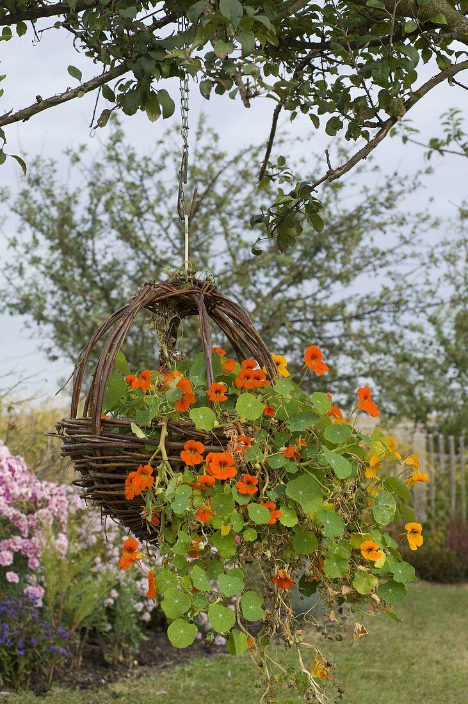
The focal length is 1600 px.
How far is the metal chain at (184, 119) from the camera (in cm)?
272.6
